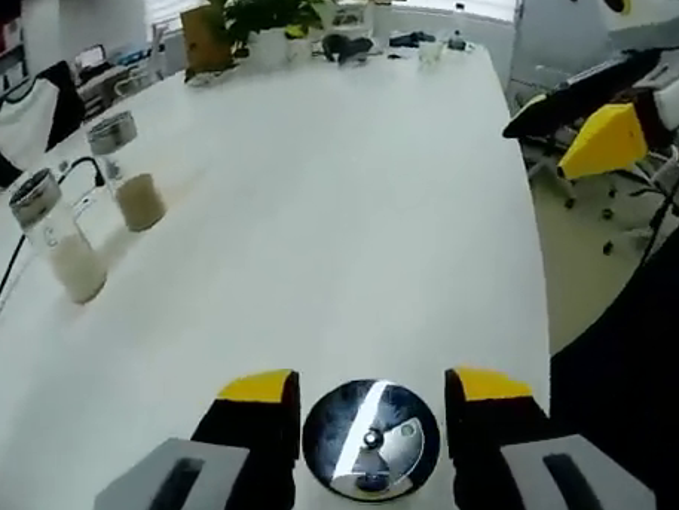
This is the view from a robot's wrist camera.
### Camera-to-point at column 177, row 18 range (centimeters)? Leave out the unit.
239.3

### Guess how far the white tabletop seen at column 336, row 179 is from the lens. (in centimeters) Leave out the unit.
33.9

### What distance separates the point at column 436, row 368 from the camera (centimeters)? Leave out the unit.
18.3

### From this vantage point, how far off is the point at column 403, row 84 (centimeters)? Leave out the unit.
61.6

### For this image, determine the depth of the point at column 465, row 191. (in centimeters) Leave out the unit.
31.4

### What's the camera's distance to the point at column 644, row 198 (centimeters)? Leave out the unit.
153.7

